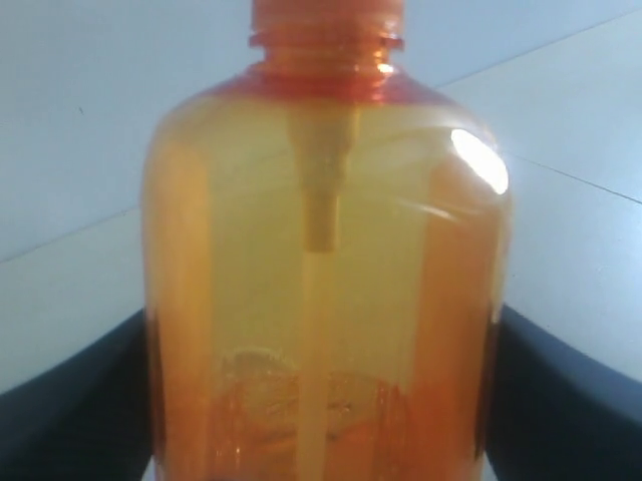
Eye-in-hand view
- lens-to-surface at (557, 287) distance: 38.1 centimetres.
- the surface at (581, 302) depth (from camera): 36.8 centimetres.
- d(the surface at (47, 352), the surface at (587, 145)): 57.4 centimetres.
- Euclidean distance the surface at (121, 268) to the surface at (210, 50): 20.1 centimetres.
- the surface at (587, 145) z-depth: 57.6 centimetres.
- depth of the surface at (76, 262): 41.2 centimetres.
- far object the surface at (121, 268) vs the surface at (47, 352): The surface at (121, 268).
